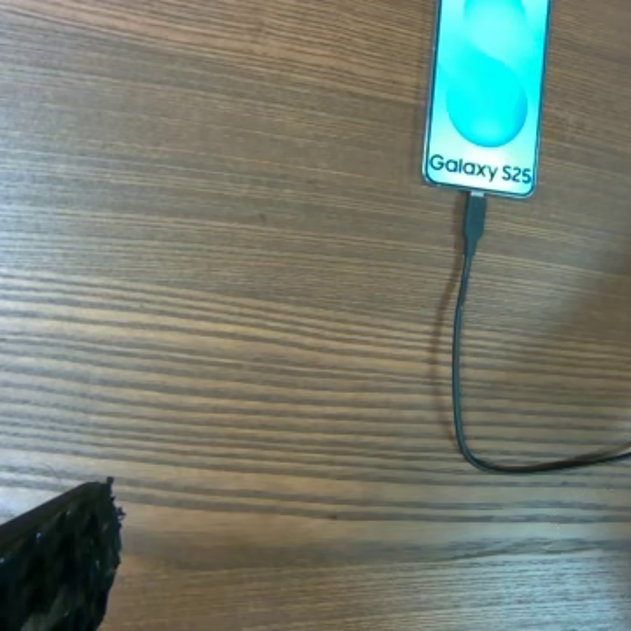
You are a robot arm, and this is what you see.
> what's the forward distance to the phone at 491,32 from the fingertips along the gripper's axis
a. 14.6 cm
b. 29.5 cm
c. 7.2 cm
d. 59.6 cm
b.
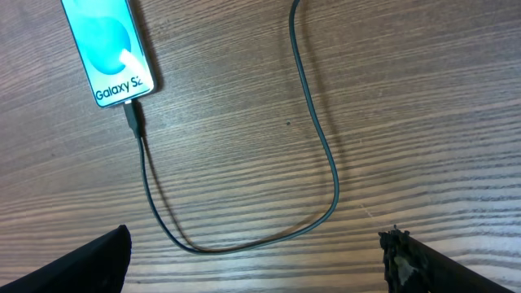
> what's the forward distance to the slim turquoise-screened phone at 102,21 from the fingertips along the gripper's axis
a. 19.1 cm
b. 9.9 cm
a.
